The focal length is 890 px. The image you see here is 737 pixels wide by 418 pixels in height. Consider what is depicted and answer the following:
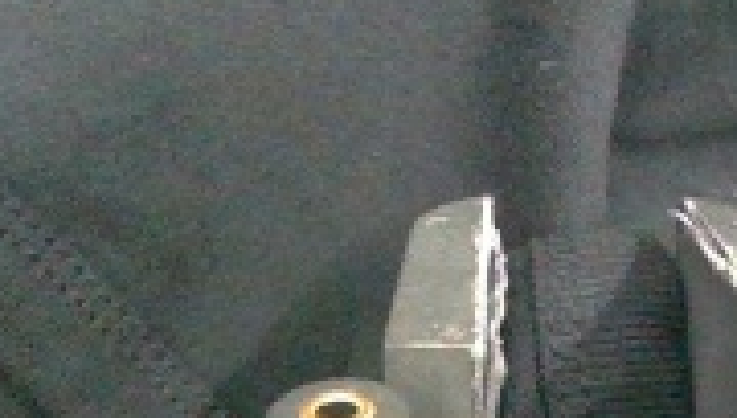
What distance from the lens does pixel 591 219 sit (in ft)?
0.37

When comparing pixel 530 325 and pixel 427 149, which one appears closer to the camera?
pixel 530 325

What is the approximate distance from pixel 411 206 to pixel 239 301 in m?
0.03

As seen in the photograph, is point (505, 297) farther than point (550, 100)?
No

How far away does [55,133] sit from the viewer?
0.12m

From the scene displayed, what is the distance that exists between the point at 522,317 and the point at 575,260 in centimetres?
1.1

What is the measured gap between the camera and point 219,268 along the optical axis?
0.11 m

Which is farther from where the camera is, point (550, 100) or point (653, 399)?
point (550, 100)

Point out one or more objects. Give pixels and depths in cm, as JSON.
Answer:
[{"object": "dark cloth", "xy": [149, 34], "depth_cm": 12.7}]

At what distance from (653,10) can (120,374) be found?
0.327 feet

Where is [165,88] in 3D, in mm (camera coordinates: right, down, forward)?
(-27, -16, 127)

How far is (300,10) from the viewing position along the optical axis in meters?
0.14

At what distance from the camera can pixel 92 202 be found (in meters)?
0.12

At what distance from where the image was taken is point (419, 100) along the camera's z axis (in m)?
0.13

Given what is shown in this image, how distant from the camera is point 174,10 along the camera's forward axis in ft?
0.42

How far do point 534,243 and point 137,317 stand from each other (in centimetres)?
5.0

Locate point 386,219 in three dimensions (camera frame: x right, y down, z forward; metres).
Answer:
(0.003, 0.001, 0.121)

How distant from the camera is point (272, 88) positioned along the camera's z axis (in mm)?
134
